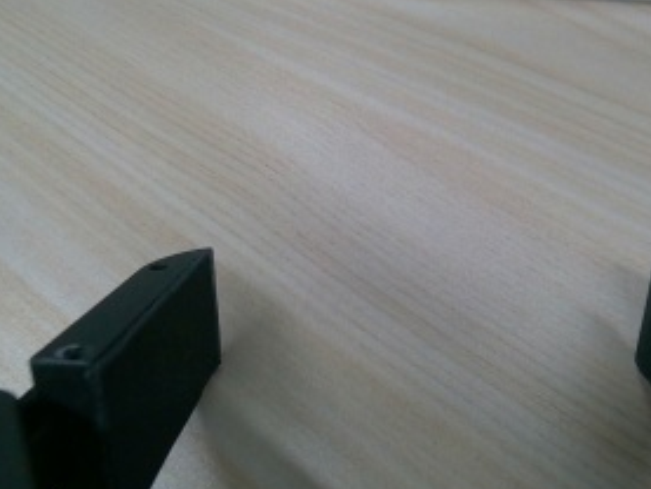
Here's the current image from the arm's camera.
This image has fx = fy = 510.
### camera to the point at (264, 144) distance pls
12.8 centimeters

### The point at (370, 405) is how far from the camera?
9.7 centimeters

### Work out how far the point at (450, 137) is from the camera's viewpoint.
12.5 centimeters

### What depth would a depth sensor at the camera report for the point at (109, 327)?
6.4 centimeters

